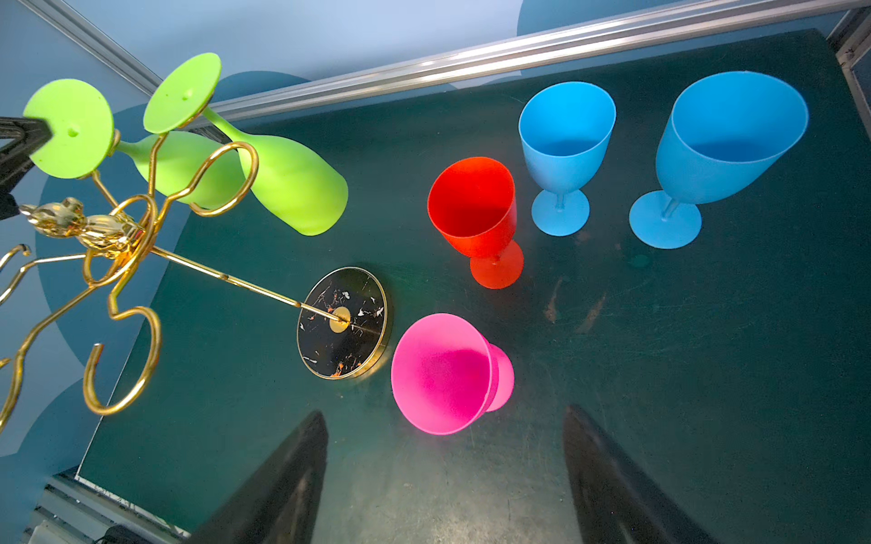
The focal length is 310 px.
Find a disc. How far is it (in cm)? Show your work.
Position in the image: (340, 352)
Edges: (343, 268), (343, 378)
Size in pixels = 378 - 268 = 110 px
True size ≈ 15.4 cm
Distance = focal length × true size / size in pixels = 310 × 15.4 / 110 = 43.4 cm
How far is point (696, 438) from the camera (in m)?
0.300
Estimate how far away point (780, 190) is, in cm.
35.0
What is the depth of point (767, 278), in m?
0.326
